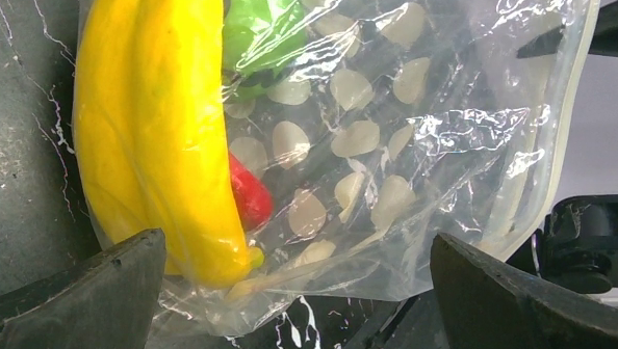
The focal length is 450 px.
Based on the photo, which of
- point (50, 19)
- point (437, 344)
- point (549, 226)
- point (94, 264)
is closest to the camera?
point (94, 264)

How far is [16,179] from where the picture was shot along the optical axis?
7.48 inches

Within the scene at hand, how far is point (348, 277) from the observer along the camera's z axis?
20.3 centimetres

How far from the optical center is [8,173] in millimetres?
189

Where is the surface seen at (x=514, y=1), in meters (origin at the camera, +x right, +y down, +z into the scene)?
(0.084, -0.070, 0.185)

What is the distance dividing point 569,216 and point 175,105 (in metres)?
0.41

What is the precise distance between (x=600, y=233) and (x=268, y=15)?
0.38 metres

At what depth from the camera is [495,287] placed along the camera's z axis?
100 mm

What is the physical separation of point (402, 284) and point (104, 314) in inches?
5.43

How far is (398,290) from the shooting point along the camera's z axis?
8.09 inches

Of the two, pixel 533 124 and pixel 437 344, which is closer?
pixel 533 124

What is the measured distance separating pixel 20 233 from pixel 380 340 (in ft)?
0.88

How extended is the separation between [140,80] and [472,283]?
0.13 meters

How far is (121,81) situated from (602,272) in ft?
1.43

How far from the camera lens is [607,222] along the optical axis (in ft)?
1.36

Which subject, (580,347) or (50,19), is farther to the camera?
(50,19)

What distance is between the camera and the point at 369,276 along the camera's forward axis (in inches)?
8.04

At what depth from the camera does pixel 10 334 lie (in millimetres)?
70

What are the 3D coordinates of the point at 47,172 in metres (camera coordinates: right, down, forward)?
(-0.118, -0.001, 0.200)

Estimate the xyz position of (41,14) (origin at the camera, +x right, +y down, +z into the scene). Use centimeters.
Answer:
(-12.8, -7.7, 21.3)

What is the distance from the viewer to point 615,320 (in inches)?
2.97

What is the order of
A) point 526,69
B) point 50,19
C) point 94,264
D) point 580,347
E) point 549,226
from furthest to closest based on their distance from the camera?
point 549,226, point 50,19, point 526,69, point 94,264, point 580,347

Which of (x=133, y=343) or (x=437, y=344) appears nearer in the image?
(x=133, y=343)
